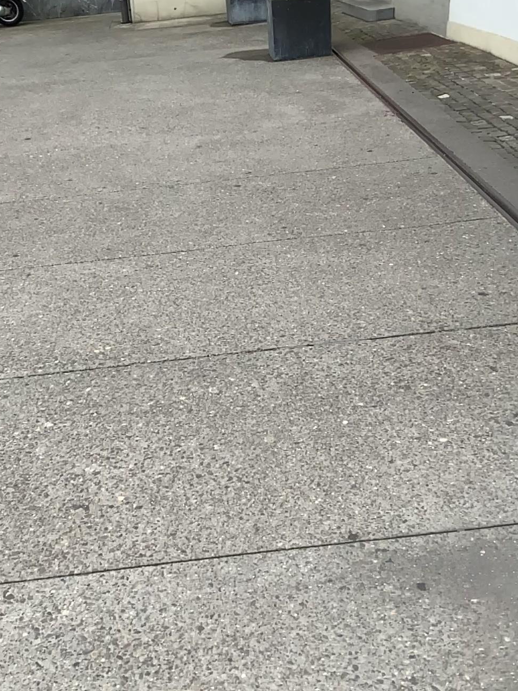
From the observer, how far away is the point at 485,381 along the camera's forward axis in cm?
294

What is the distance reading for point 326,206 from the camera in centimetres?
458

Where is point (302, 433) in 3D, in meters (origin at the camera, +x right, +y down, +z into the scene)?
(0.14, 0.28, 2.75)

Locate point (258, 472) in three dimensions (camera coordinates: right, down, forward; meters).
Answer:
(0.00, 0.39, 2.58)

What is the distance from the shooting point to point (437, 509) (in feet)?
7.83

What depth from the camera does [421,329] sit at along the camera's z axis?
332 cm

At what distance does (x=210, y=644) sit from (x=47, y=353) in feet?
5.45

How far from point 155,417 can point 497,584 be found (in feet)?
4.14

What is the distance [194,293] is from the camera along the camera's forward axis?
3746 millimetres

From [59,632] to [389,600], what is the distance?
2.65ft

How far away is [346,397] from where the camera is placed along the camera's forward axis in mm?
2922

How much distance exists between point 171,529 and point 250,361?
95cm

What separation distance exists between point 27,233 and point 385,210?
1.94 metres

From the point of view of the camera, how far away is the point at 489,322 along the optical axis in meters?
3.33

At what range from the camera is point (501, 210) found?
4368 mm

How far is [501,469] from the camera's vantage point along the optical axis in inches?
99.0

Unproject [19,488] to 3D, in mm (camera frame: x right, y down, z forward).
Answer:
(-732, 439, 2582)
